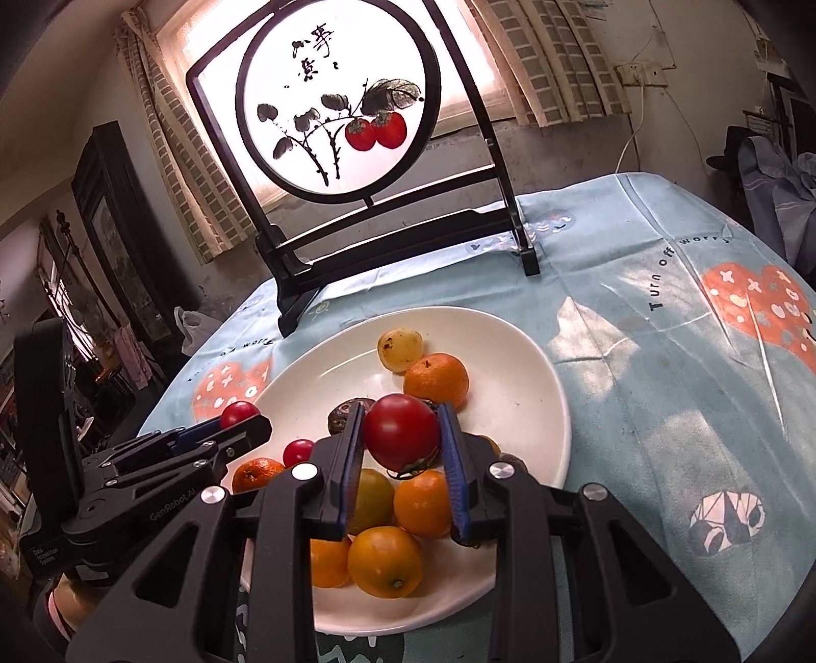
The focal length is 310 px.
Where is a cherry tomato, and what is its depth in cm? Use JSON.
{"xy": [401, 429], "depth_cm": 11.2}
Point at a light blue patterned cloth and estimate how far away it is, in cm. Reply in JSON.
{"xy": [653, 302], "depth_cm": 19.3}
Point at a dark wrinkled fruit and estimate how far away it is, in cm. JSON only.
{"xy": [338, 415], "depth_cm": 21.5}
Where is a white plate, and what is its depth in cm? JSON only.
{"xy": [516, 401], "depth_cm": 19.1}
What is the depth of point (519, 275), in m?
0.33
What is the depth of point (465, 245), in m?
0.43
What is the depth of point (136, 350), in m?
1.39
